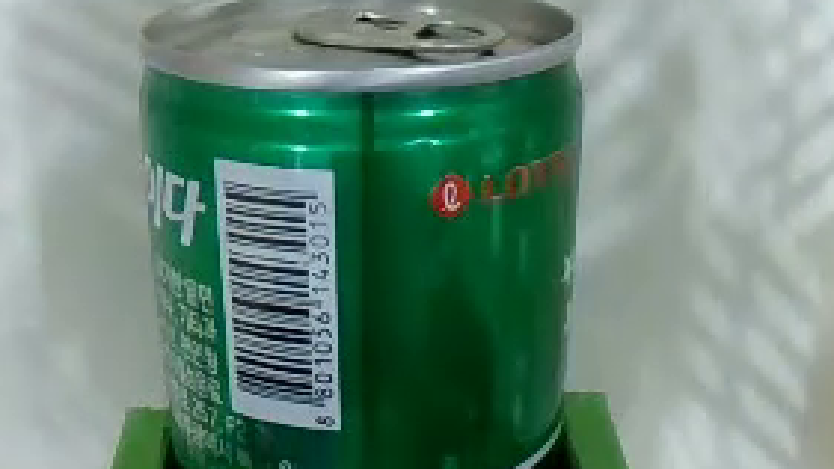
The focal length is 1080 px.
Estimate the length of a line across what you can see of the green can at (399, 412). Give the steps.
Physical size ≈ 4.7 cm
Edge pixels: (170, 412), (562, 412)
Size in the image = 562 − 170 = 392 px
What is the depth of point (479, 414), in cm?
11.7
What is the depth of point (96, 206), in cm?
17.0
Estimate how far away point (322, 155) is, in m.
0.11
